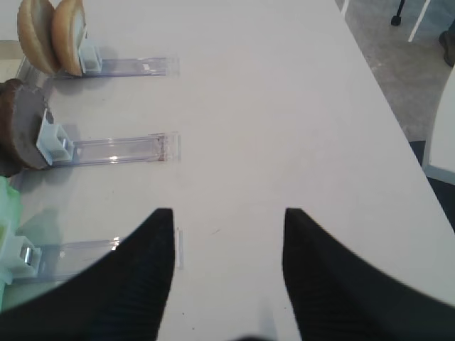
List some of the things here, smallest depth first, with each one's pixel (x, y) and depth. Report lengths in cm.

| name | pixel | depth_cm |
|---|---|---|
| white plastic block | [19, 258] | 28.6 |
| green plastic object | [11, 206] | 30.1 |
| clear plastic tray | [58, 263] | 31.8 |
| white plastic block | [53, 143] | 36.0 |
| clear plastic tray | [166, 146] | 40.5 |
| white table | [275, 106] | 44.9 |
| white plastic block | [90, 59] | 45.0 |
| clear plastic tray | [161, 66] | 49.3 |

